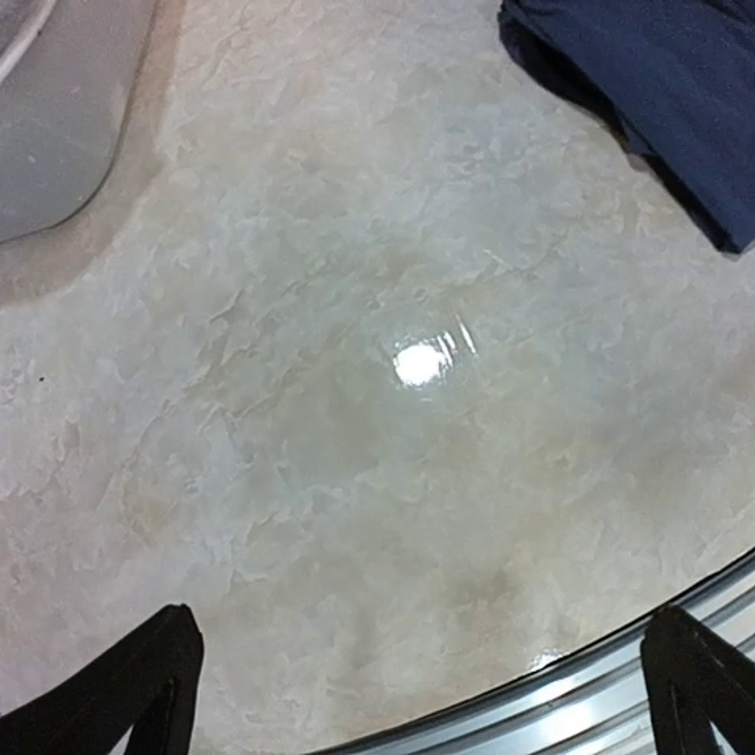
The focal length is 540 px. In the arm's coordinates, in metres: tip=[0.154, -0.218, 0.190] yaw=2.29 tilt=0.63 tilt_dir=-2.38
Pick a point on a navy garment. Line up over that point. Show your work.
Navy garment: pixel (735, 95)
Spot straight below the gripper: (431, 535)
Gap right in the picture ≈ 0.214 m
Gap up in the picture ≈ 0.279 m
Picture right, in the arm's axes = (cos(yaw), sin(yaw)) = (cos(2.29), sin(2.29)) = (-0.659, 0.752)
Picture up, in the arm's axes = (-sin(yaw), cos(yaw)) = (-0.752, -0.659)
Move = gap right * picture right + gap up * picture up = 0.214 * (-0.659, 0.752) + 0.279 * (-0.752, -0.659) = (-0.351, -0.023) m
Target = tip + move = (0.154, -0.218) + (-0.351, -0.023) = (-0.197, -0.241) m
Distance to move = sqrt((-0.351)^2 + (-0.023)^2) = 0.352 m
Lined up before the move (within 0.02 m)? 0.352 >= 0.02, so no
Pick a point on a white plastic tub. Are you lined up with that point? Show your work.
White plastic tub: pixel (25, 150)
Spot straight below the gripper: (431, 535)
Gap right in the picture ≈ -0.237 m
Gap up in the picture ≈ 0.206 m
Picture right, in the arm's axes = (cos(yaw), sin(yaw)) = (cos(2.29), sin(2.29)) = (-0.659, 0.752)
Picture up, in the arm's axes = (-sin(yaw), cos(yaw)) = (-0.752, -0.659)
Move = gap right * picture right + gap up * picture up = -0.237 * (-0.659, 0.752) + 0.206 * (-0.752, -0.659) = (0.001, -0.314) m
Target = tip + move = (0.154, -0.218) + (0.001, -0.314) = (0.155, -0.532) m
Distance to move = sqrt(0.001^2 + (-0.314)^2) = 0.314 m
Lined up (within 0.02 m)? 0.314 >= 0.02, so no
